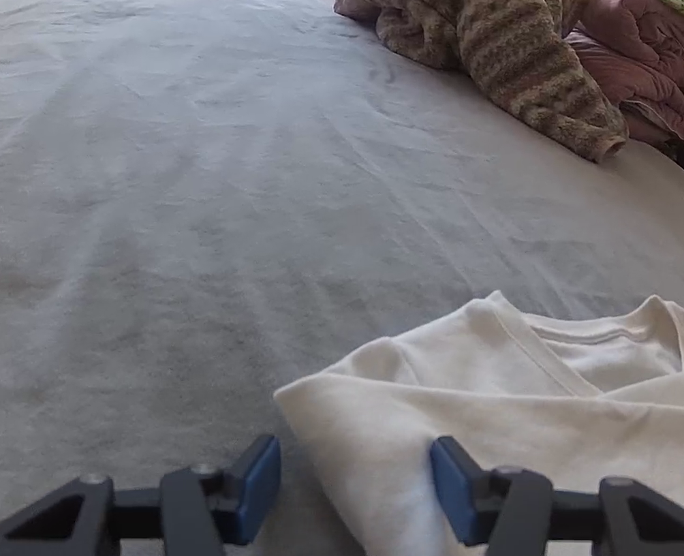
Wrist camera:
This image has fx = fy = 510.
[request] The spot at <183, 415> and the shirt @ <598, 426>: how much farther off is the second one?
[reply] 0.027 m
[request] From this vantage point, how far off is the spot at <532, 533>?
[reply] 0.069 m
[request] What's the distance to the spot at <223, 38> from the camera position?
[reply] 0.565 m
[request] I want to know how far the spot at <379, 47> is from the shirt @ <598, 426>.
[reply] 0.673 m
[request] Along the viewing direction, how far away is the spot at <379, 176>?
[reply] 0.347 m
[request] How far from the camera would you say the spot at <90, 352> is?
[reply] 0.169 m
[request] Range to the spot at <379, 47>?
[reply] 0.717 m
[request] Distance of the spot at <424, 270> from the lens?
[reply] 0.269 m
